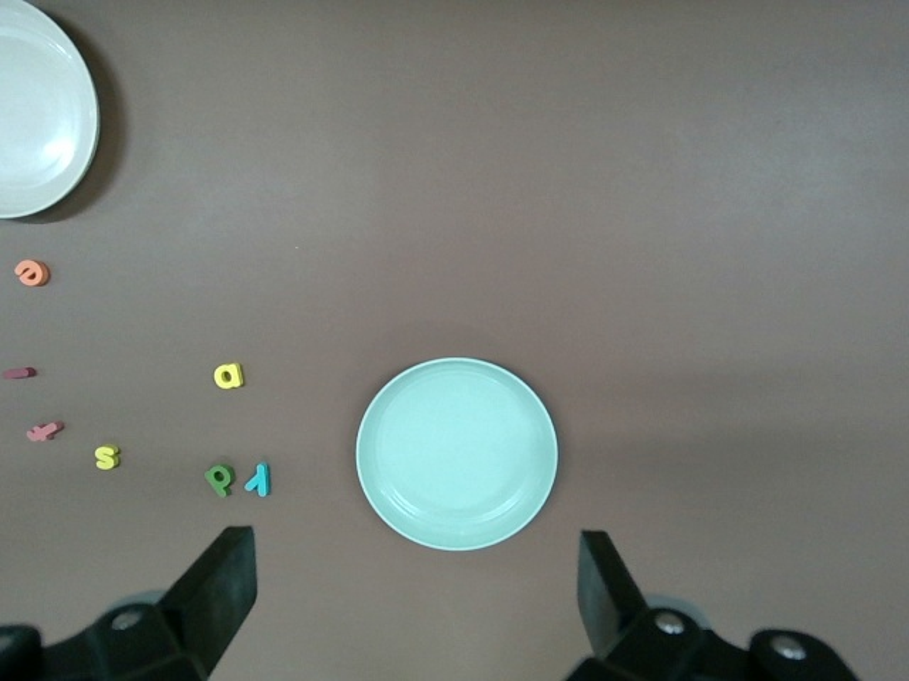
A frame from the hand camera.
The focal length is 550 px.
What distance along the pointing axis separates the jaws from the blue plate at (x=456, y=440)?
(A) 38.7 cm
(B) 24.5 cm
A
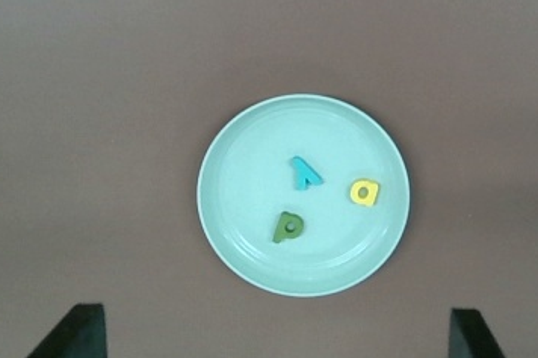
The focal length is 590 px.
What distance along the pointing axis separates the jaws from the blue plate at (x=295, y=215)?
(A) 39.7 cm
(B) 19.6 cm
(C) 9.7 cm
A
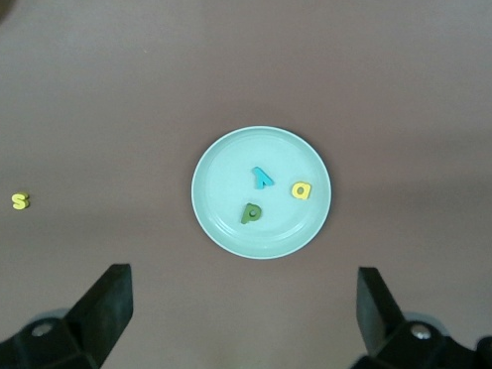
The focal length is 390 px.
What distance along the pointing axis separates the jaws from the blue plate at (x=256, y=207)?
(A) 39.6 cm
(B) 9.1 cm
(C) 82.4 cm
(D) 19.0 cm
A
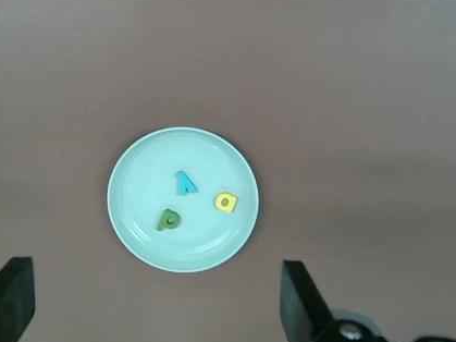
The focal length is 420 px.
What distance along the pointing axis separates the jaws from the blue plate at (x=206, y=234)?
(A) 70.0 cm
(B) 123.1 cm
(C) 39.8 cm
(D) 216.4 cm
C
